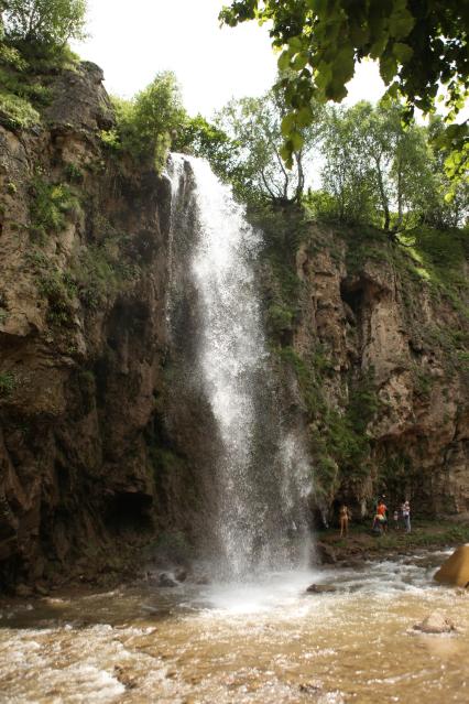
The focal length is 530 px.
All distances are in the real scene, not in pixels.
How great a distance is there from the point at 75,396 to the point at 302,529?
8.92 m

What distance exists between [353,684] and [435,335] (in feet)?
75.8

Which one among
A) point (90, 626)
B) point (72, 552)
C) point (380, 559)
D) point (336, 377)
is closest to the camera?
point (90, 626)

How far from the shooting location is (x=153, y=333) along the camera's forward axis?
17.4 meters

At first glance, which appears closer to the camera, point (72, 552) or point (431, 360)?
point (72, 552)

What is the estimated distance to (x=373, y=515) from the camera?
72.3ft

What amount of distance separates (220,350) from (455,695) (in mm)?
14528

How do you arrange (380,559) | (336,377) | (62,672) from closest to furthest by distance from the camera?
(62,672)
(380,559)
(336,377)

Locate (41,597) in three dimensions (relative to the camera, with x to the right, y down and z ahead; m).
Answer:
(-4.45, 5.66, 12.12)

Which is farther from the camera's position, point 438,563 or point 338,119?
point 338,119

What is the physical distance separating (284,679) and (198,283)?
1575 centimetres

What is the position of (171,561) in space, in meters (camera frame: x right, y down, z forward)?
(-1.85, 6.11, 15.38)

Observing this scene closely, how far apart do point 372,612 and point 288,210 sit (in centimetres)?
2162

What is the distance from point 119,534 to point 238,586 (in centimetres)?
416

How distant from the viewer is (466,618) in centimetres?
956

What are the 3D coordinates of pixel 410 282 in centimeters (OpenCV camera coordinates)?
(958, -378, 2869)

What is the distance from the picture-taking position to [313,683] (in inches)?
262

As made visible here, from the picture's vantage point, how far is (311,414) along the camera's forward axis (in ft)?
67.8

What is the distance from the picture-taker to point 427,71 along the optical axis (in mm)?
4438

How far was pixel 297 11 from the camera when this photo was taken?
4828 mm

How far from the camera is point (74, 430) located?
582 inches

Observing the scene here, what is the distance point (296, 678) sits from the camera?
6887mm

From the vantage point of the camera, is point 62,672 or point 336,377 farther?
point 336,377
